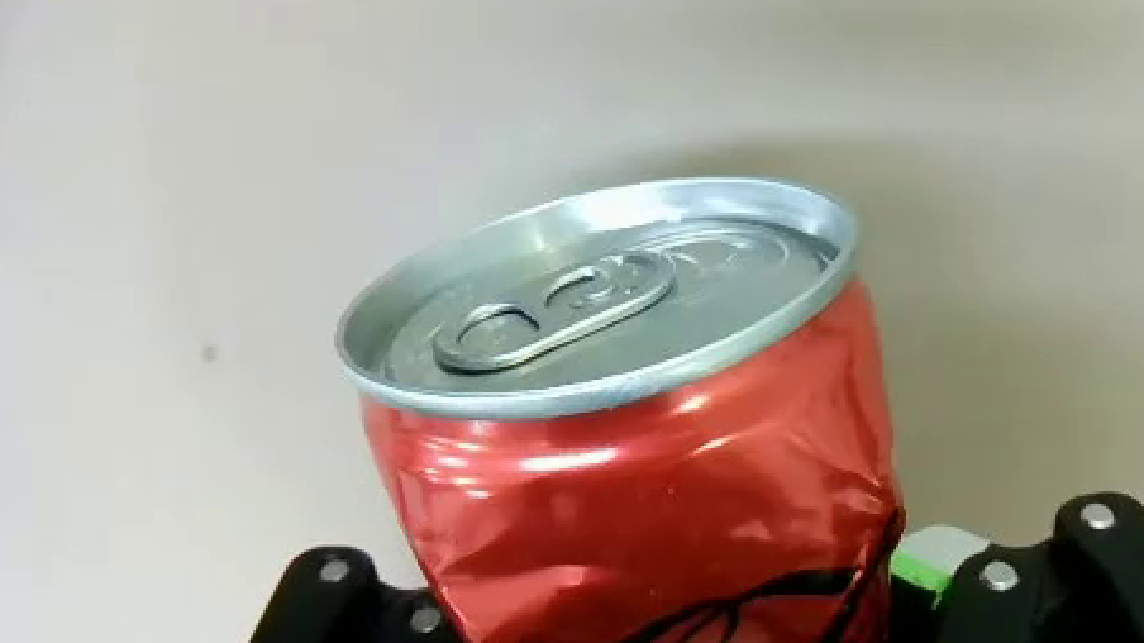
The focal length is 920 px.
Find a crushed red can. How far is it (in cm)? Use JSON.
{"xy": [626, 408], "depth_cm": 9.1}
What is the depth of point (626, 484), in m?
0.091
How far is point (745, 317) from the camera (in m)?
0.097
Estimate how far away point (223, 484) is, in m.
0.188
